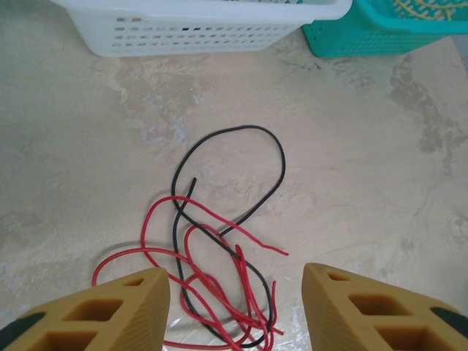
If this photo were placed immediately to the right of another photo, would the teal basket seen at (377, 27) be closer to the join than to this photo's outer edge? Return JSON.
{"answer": "no"}
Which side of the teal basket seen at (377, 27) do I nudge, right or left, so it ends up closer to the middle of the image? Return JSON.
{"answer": "right"}
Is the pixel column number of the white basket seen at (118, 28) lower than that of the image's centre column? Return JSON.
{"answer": "yes"}
